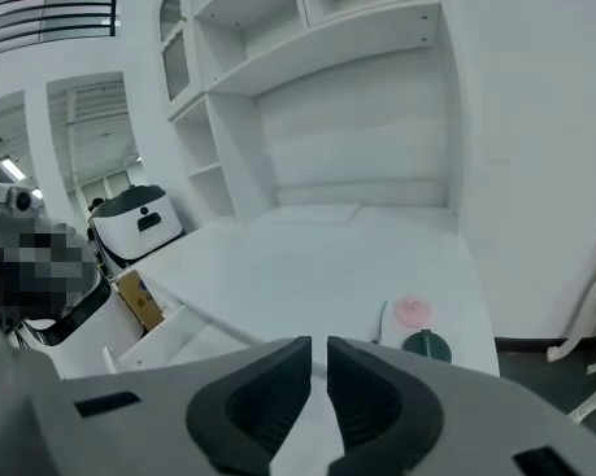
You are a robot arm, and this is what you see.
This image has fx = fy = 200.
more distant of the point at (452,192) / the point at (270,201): point at (270,201)
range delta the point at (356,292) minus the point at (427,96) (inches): -5.3
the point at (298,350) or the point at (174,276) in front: point at (298,350)
